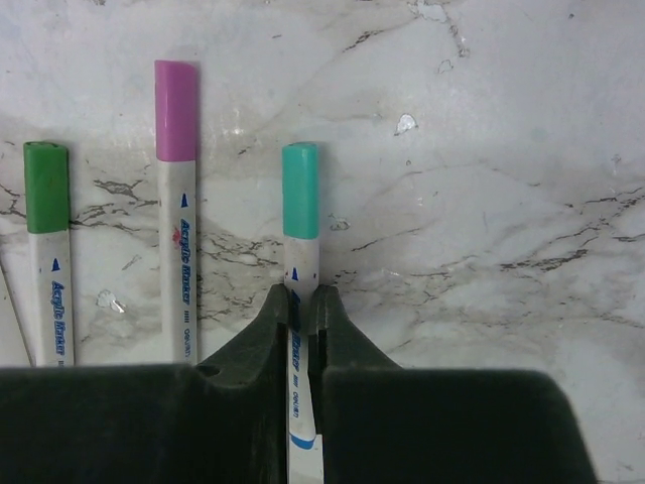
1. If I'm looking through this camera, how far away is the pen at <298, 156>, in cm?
I'd estimate 12.6 cm.
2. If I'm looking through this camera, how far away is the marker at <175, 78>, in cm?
I'd estimate 12.2 cm.
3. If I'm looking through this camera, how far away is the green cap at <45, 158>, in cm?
I'd estimate 13.1 cm.
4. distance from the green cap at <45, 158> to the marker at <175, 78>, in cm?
Best guess: 5.3 cm.
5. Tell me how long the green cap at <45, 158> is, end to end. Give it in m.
About 0.031 m.
